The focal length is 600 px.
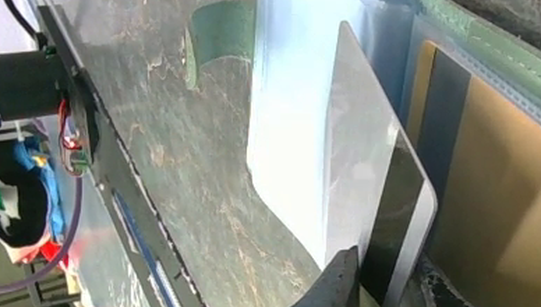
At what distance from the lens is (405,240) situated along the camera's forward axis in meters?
0.12

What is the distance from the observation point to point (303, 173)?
0.599 ft

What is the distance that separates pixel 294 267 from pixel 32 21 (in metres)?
0.70

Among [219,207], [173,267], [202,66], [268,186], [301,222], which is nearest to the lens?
[301,222]

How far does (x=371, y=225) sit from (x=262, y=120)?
7.7cm

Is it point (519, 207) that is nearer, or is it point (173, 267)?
point (519, 207)

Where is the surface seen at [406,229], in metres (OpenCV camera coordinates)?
(0.028, 0.016, 0.121)

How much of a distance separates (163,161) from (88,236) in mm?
456

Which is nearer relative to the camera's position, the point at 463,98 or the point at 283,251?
the point at 463,98

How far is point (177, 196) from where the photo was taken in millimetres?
381

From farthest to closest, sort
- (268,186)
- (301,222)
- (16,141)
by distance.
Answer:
(16,141), (268,186), (301,222)

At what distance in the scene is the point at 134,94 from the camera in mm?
423

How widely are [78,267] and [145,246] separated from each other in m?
0.56

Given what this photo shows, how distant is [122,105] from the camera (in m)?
0.47

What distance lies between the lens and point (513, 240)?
0.11 m

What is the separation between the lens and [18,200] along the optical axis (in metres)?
1.04

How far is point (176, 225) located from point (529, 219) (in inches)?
12.26

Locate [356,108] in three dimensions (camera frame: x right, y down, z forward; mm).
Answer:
(20, -11, 142)

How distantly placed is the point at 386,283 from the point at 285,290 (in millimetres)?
129

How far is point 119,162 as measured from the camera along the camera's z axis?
0.51 metres

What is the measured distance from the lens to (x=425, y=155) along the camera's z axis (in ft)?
0.44

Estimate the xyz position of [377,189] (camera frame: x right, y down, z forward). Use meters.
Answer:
(0.024, 0.008, 0.134)

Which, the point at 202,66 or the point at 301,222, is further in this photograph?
the point at 202,66
